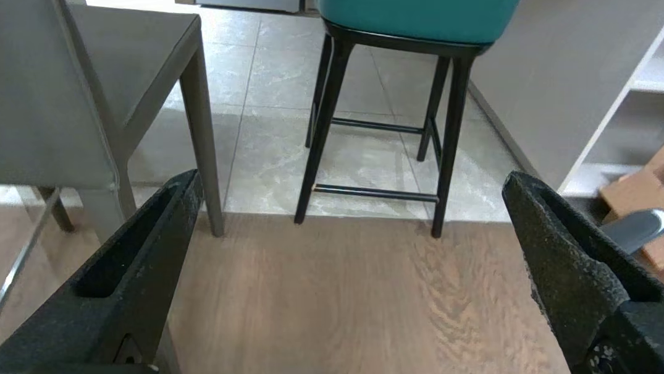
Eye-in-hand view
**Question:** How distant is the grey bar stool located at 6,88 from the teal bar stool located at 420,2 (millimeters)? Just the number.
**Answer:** 628

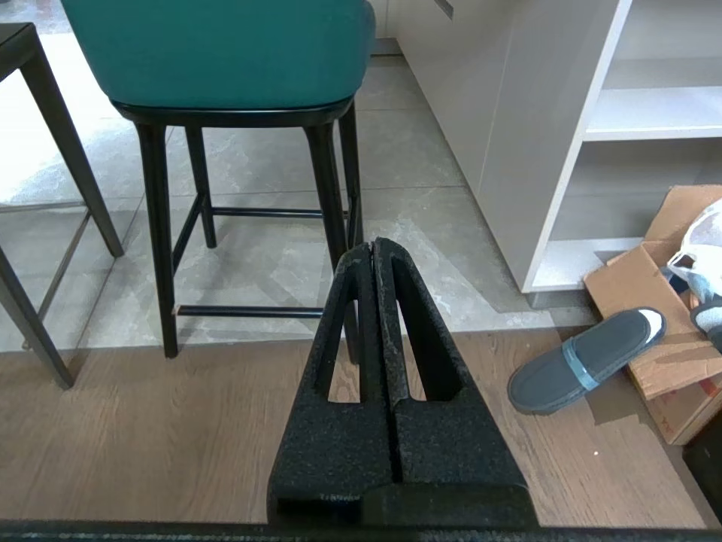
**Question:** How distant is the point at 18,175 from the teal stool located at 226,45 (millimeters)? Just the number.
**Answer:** 1353

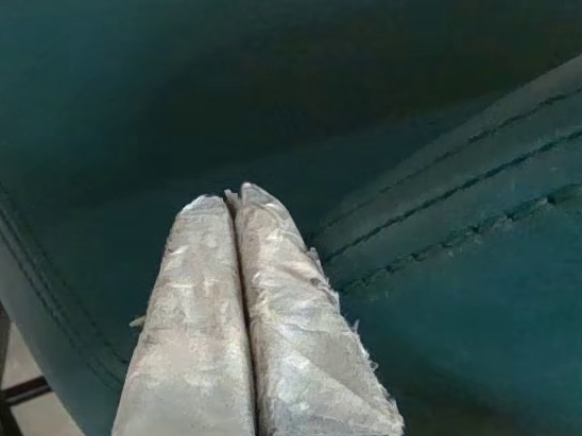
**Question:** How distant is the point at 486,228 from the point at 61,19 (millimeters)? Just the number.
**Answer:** 226

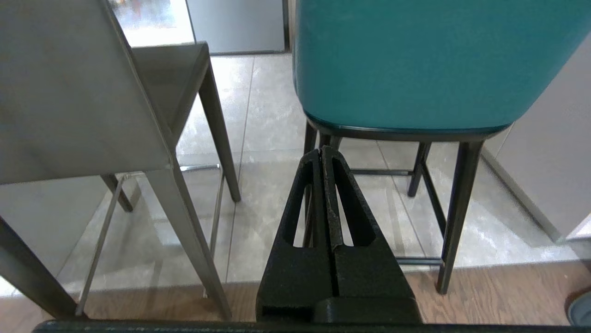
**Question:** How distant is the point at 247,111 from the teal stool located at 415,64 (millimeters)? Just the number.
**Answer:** 1248

